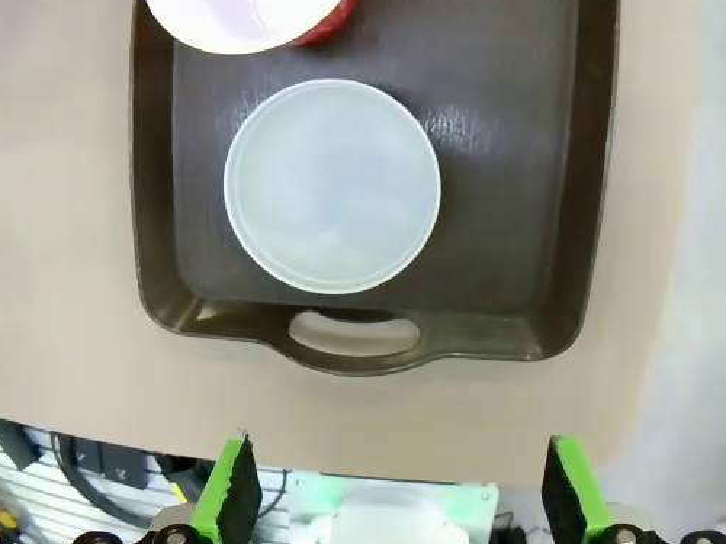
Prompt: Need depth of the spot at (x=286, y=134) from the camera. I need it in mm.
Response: About 291 mm from the camera.

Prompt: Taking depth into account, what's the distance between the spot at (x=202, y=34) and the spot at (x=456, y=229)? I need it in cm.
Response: It comes to 19.2 cm.

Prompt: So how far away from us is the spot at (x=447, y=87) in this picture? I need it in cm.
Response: The depth is 29.9 cm.

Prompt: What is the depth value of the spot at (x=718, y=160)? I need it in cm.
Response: 111.2 cm, roughly.

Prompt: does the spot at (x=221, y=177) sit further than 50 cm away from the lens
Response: No.

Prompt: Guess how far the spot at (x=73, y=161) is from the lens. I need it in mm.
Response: Around 337 mm.

